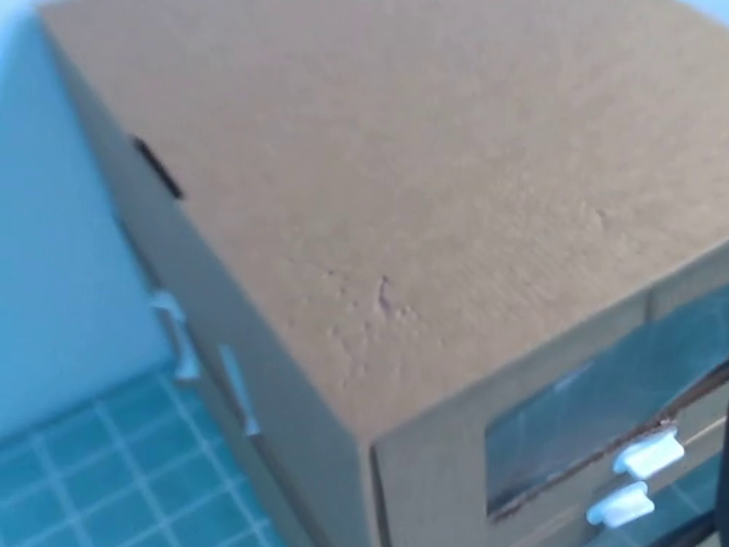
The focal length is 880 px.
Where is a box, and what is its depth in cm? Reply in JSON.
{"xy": [451, 179], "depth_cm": 36.6}
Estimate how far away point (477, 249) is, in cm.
33.7
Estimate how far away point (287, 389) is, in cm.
33.2
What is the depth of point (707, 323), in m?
0.39
